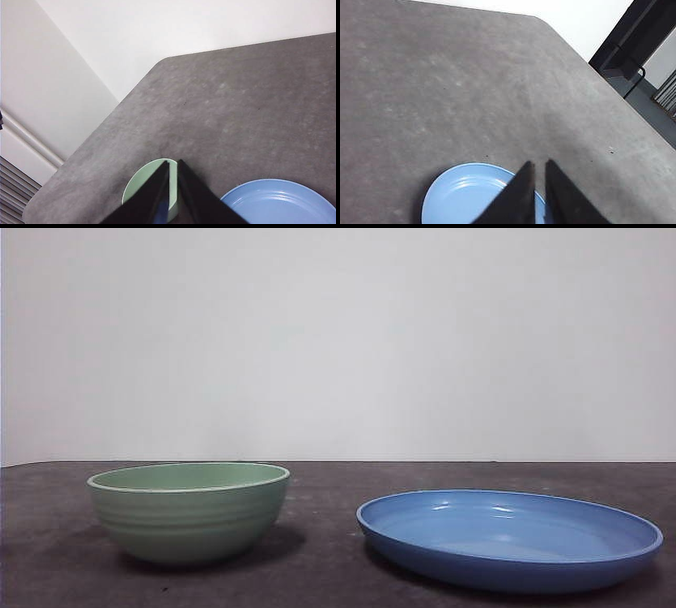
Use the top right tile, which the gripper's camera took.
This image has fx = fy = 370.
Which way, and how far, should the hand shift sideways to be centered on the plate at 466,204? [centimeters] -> Roughly 10.3 centimeters left for the plate at 466,204.
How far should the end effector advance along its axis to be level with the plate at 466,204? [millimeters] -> Approx. 309 millimeters.
